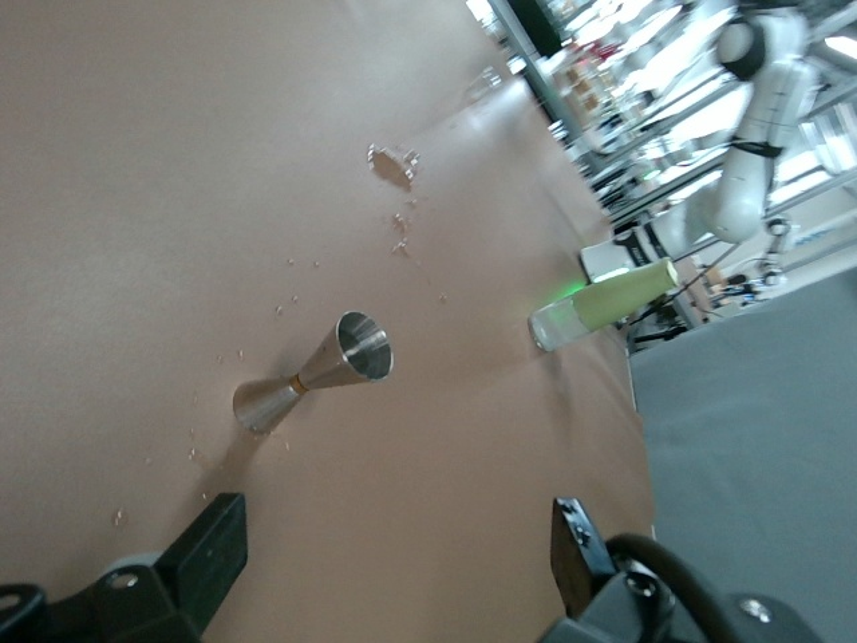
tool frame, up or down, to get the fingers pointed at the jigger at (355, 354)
It's up in the gripper's frame.

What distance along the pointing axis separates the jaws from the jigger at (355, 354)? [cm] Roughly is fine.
The jigger at (355, 354) is 18 cm ahead.

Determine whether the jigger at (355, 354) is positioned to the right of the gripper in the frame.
no

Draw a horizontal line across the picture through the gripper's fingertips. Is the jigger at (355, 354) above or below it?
The jigger at (355, 354) appears above the gripper's fingertips in the picture.

